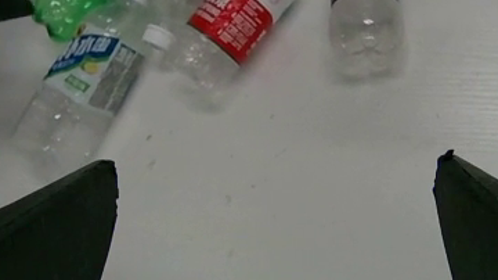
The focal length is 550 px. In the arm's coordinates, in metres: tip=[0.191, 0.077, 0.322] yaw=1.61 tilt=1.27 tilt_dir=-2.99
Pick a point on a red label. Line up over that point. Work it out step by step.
Red label: pixel (228, 17)
Going straight down, the gripper lands at: (420, 259)
Error right in the picture ≈ -0.133 m
Error up in the picture ≈ 0.196 m
Picture right, in the arm's axes = (cos(yaw), sin(yaw)) = (cos(1.61), sin(1.61)) = (-0.039, 0.999)
Picture up, in the arm's axes = (-sin(yaw), cos(yaw)) = (-0.999, -0.039)
Move = error right × picture right + error up × picture up = -0.133 × (-0.039, 0.999) + 0.196 × (-0.999, -0.039) = (-0.191, -0.141) m
Target = tip + move = (0.191, 0.077) + (-0.191, -0.141) = (0.000, -0.064) m
Length of the move = √((-0.191)² + (-0.141)²) = 0.237 m
Lined up to begin with (within 0.02 m)? 0.237 ≥ 0.02, so no
